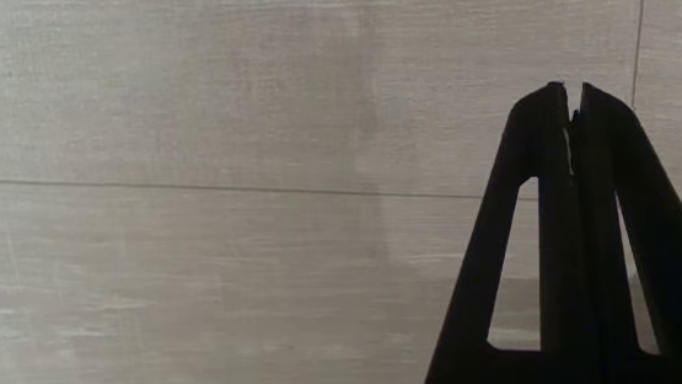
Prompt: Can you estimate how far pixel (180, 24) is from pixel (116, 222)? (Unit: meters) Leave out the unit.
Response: 0.14

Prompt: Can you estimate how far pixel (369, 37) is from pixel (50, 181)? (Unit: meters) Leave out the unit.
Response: 0.22

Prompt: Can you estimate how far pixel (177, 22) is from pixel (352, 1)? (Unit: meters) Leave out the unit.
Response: 0.10

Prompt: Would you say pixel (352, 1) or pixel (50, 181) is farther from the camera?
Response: pixel (50, 181)

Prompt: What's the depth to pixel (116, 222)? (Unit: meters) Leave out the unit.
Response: 0.52

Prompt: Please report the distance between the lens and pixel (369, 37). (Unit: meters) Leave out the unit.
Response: 0.44

